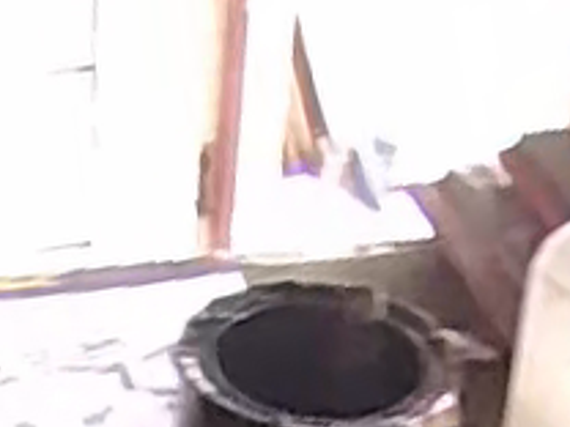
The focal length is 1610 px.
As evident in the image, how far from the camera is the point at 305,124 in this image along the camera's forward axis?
2167 mm

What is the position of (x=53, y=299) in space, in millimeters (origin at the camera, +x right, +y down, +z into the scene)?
(-133, 50, 921)

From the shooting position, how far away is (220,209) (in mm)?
2027

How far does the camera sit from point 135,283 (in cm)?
93.7

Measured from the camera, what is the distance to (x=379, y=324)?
654 mm

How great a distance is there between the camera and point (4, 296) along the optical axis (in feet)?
3.024

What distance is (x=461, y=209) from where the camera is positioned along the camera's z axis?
971 millimetres

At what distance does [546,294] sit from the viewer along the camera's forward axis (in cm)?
72.6

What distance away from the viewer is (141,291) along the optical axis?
3.058ft

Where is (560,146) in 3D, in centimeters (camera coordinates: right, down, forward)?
(15.9, -3.8, 94.8)

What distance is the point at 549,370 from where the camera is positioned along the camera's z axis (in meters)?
0.735

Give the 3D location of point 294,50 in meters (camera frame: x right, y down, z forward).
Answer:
(0.011, -0.199, 1.988)
